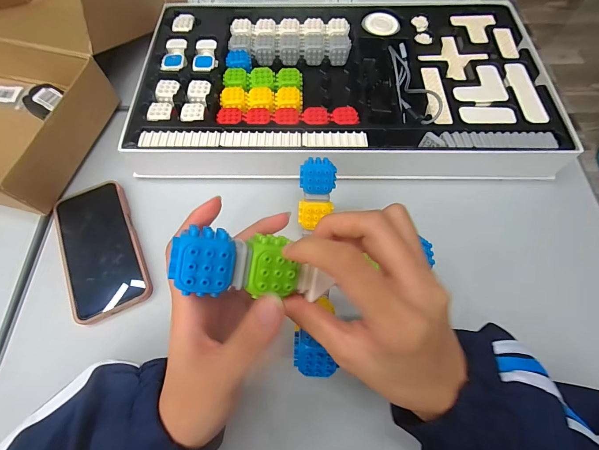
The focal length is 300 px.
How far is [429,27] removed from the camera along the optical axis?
0.464m

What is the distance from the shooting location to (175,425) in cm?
16.8

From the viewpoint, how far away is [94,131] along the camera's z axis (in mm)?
406

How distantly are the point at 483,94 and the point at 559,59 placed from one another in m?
1.534

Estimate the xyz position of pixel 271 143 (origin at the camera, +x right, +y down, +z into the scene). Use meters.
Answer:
(-0.035, -0.099, 0.366)

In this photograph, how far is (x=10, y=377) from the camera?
305 mm

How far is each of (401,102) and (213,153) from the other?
0.827 ft

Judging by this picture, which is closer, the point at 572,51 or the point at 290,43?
the point at 290,43

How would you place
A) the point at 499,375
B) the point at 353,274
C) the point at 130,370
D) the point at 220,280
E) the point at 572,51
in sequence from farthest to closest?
the point at 572,51 → the point at 130,370 → the point at 499,375 → the point at 220,280 → the point at 353,274

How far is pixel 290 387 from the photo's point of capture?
303 mm

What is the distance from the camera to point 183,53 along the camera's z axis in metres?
0.431

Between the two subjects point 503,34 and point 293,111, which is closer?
point 293,111

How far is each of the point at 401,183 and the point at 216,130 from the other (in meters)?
0.244

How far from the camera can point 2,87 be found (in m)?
0.444

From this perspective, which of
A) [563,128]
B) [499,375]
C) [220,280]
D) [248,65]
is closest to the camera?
[220,280]

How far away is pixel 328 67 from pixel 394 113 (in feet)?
0.497

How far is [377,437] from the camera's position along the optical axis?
28.3 cm

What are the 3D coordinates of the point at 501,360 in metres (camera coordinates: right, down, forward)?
(0.131, 0.088, 0.196)

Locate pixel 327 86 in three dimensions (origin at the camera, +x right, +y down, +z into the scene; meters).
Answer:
(0.042, -0.208, 0.461)

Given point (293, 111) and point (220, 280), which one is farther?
point (293, 111)

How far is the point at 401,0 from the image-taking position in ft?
1.847

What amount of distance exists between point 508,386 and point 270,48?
0.485 m

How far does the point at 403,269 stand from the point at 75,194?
0.409 metres
